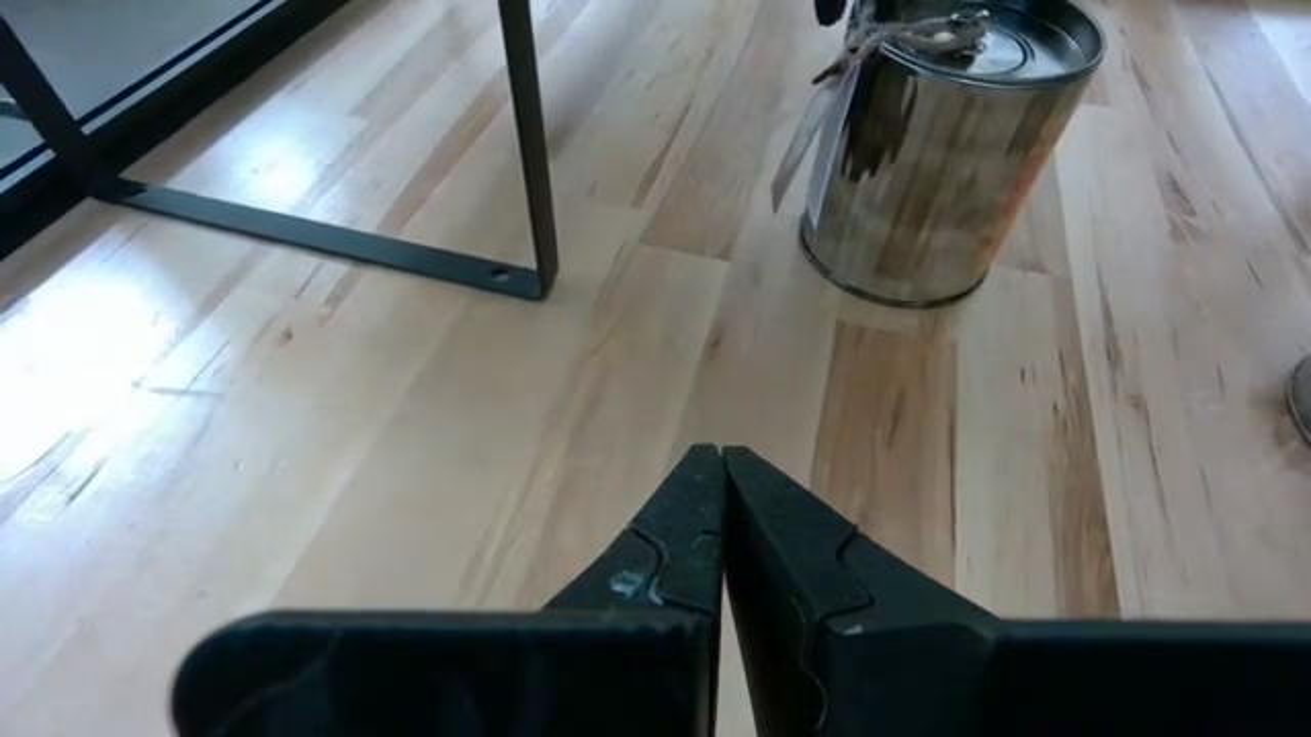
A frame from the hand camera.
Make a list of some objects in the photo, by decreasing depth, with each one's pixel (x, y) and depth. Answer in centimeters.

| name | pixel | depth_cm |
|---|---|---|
| black metal frame | [35, 189] | 26.7 |
| black metal frame | [35, 101] | 25.5 |
| metal paint can | [916, 189] | 21.9 |

